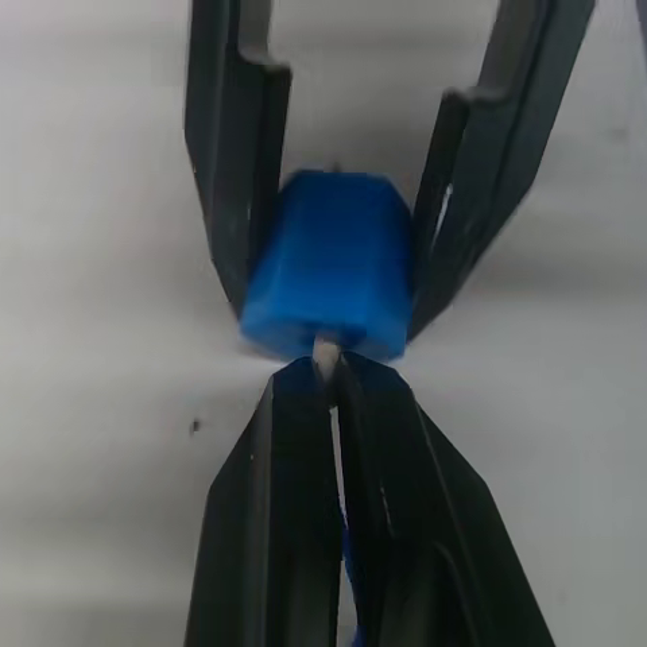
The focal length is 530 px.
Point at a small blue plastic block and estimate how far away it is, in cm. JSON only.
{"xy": [329, 279], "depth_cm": 9.5}
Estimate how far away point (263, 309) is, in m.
0.098
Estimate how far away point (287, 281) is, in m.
0.096
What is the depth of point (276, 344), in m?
0.109
